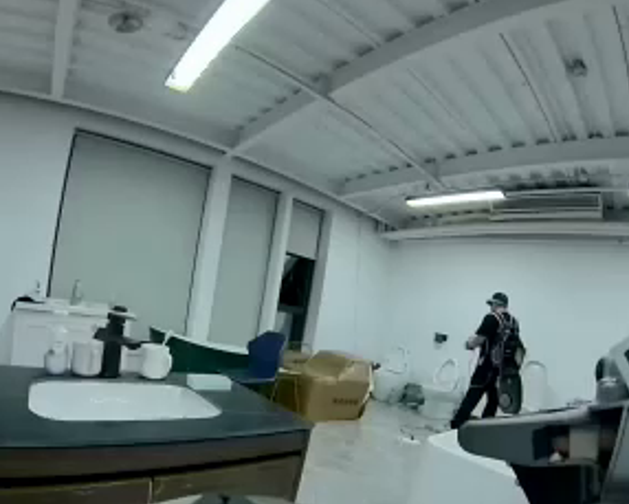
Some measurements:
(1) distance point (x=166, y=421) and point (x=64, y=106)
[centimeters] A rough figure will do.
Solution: 355 centimeters
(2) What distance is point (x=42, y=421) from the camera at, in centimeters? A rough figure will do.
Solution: Point (x=42, y=421) sits about 39 centimeters away.
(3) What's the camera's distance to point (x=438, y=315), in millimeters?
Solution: Approximately 5052 millimeters.
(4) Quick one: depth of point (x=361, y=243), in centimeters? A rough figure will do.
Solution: Roughly 544 centimeters from the viewpoint.
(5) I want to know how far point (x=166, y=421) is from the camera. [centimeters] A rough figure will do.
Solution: That's 55 centimeters.
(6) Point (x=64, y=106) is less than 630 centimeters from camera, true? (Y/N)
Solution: Y.
